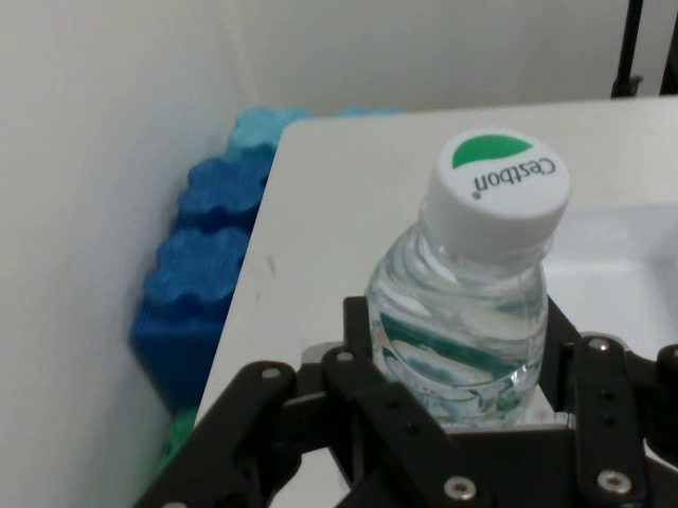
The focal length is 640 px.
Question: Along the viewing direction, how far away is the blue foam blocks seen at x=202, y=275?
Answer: 29.3in

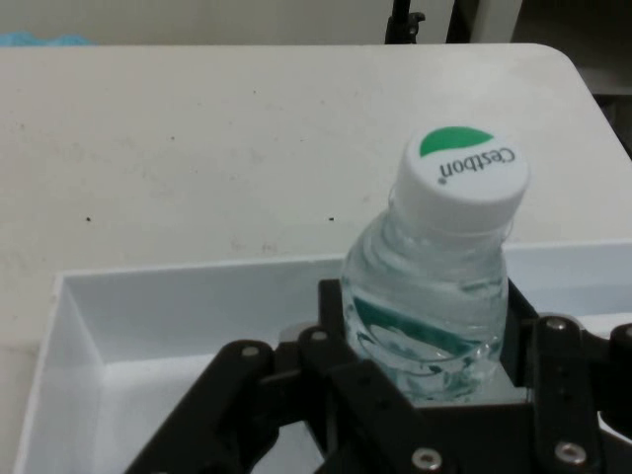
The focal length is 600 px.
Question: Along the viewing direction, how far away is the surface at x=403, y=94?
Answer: 17.7in

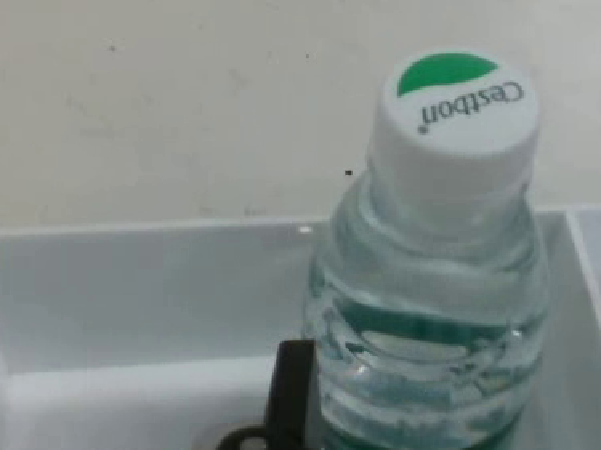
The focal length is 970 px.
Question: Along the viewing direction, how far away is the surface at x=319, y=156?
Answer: 16.0in

